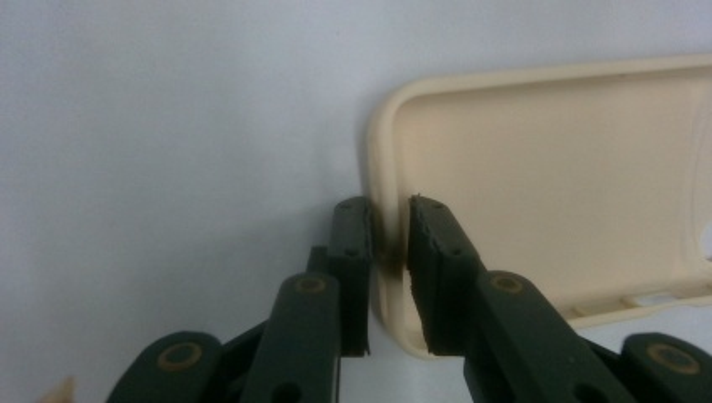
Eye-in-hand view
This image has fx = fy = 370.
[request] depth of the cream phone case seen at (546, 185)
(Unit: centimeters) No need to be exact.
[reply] The cream phone case seen at (546, 185) sits about 12 centimeters away.
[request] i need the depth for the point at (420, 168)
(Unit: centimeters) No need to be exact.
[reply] It's about 11 centimeters away.
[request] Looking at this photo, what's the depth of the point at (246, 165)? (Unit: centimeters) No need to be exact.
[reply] It's roughly 10 centimeters from the lens.
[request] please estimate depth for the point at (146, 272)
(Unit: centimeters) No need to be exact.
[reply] It's about 10 centimeters away.
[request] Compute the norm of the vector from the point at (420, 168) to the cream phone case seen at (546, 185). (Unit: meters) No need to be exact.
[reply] Somewhere around 0.04 meters.
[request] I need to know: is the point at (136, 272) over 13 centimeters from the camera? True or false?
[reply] False
